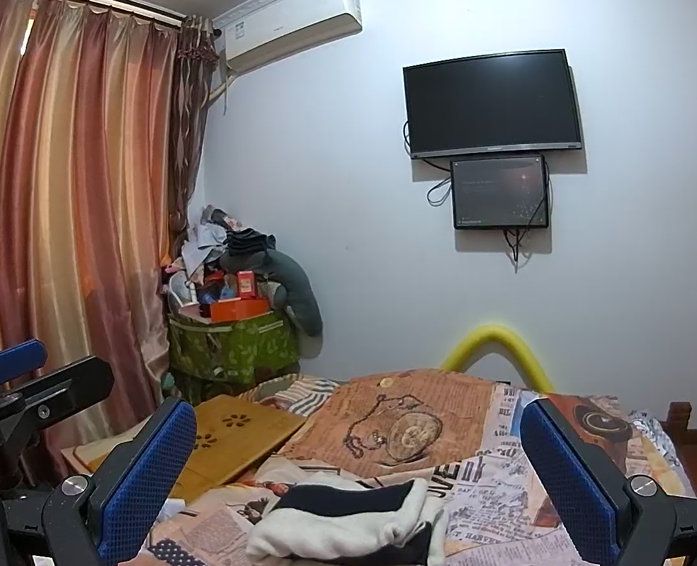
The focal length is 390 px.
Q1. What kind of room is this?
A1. A bedroom

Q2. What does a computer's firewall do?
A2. It filters network traffic to block unwanted connections.

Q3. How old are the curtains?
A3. Can't tell from the photo

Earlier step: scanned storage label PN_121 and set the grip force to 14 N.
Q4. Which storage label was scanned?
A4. The scanned storage label was PN_121.

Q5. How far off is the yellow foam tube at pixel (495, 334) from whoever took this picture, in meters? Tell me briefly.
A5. That's 1.56 m.

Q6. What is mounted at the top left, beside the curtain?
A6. It is a white wall-mounted air conditioner.

